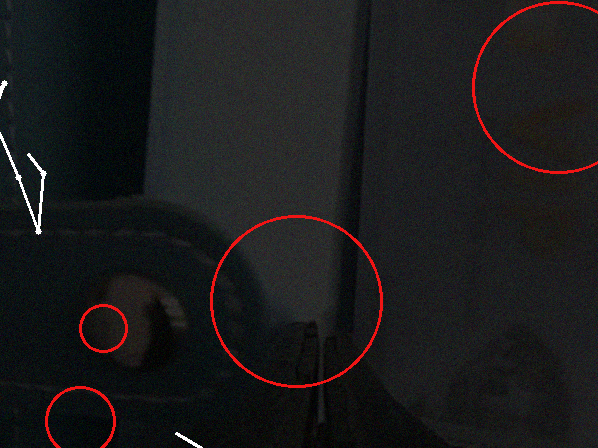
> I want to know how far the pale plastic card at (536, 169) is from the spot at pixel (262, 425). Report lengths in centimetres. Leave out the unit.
6.8
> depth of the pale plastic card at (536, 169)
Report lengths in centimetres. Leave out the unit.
13.3
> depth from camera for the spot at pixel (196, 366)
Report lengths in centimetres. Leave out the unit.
8.7
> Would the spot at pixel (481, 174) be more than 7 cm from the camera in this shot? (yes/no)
yes
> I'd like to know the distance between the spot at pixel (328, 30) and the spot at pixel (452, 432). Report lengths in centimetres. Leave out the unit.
7.8
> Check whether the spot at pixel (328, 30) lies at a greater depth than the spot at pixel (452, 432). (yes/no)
no
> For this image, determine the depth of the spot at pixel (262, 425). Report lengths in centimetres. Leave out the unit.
9.5
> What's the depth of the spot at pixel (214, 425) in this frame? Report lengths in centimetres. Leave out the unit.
9.4
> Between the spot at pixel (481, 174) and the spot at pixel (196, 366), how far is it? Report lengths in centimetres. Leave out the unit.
7.0
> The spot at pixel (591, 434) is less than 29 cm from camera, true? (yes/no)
yes
